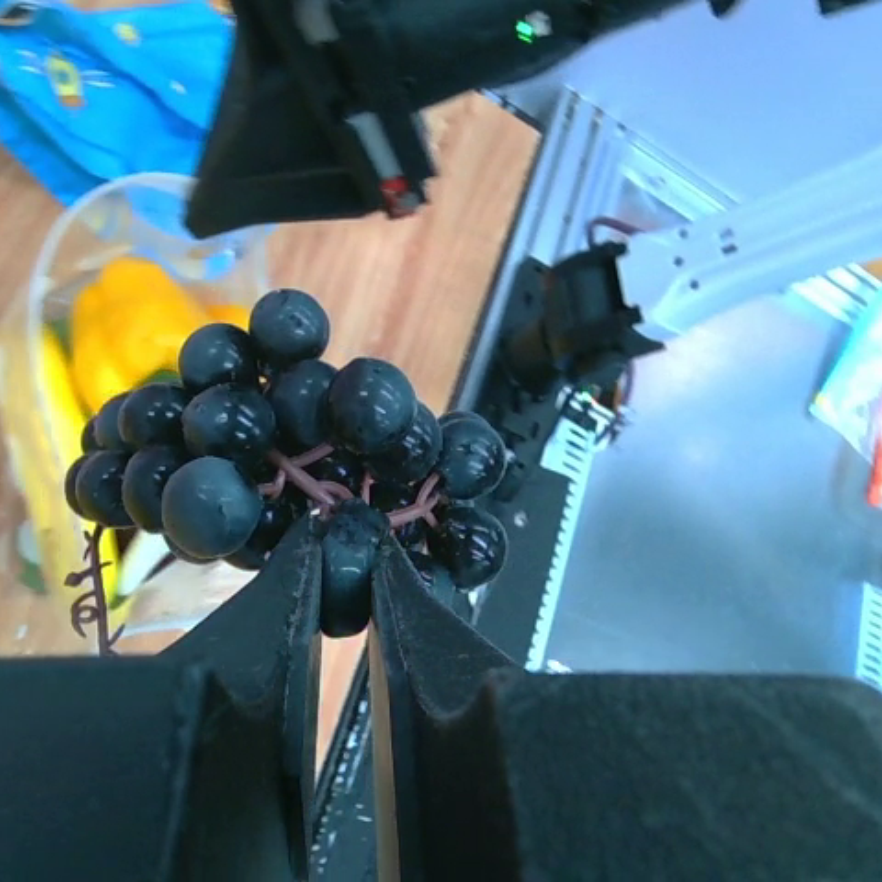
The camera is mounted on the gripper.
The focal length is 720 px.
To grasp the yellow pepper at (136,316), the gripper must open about 6.6 cm.
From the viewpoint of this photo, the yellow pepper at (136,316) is 32.1 cm away.
